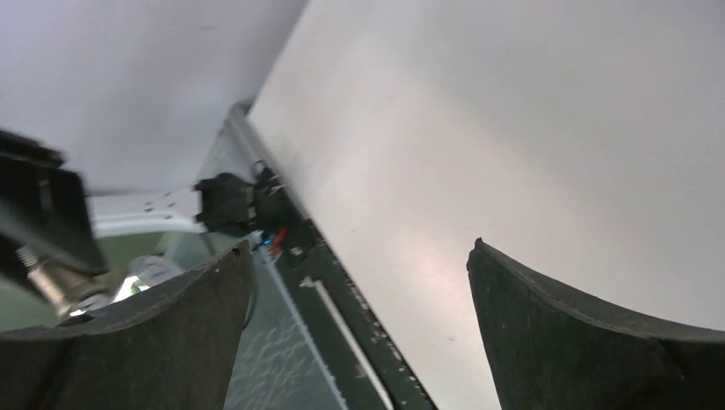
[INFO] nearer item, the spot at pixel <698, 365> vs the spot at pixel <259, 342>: the spot at pixel <698, 365>
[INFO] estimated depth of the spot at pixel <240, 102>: 79.5 cm
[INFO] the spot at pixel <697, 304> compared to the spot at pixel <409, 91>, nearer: the spot at pixel <697, 304>
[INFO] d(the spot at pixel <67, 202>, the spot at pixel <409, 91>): 39.5 cm
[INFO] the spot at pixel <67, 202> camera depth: 23.1 cm
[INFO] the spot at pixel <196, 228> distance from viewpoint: 52.2 cm
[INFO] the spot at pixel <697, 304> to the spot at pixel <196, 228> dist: 55.8 cm
